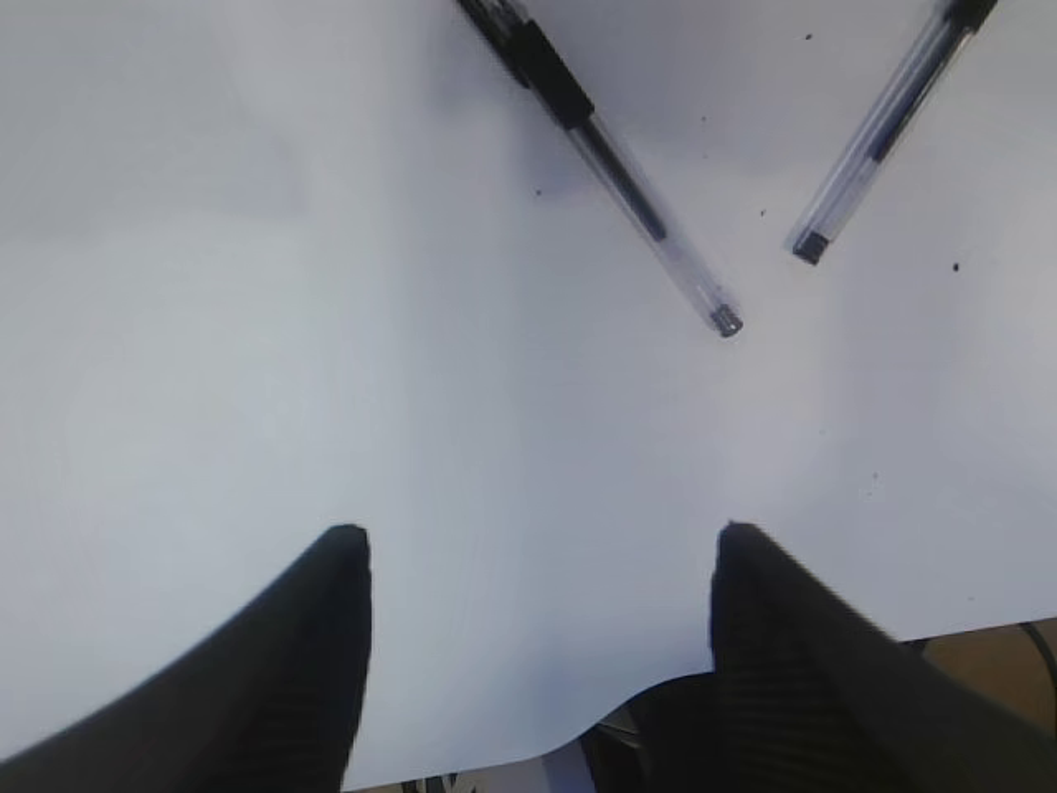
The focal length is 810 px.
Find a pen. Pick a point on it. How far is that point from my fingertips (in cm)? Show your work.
Where the fingertips would meet: at (544, 583), depth ≈ 12.0 cm
Pen: at (948, 32), depth ≈ 25.1 cm
Ahead = object depth − fingertip depth = 25.1 − 12.0 = 13.1 cm
Right of the fingertips ≈ 12.6 cm
Down from the fingertips ≈ -13.5 cm
Straight-line distance = √(ahead² + right² + down²) = √(13.1² + 12.6² + (-13.5)²) = 22.6 cm
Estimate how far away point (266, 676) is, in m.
0.079
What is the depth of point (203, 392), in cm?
24.3
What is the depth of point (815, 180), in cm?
25.8
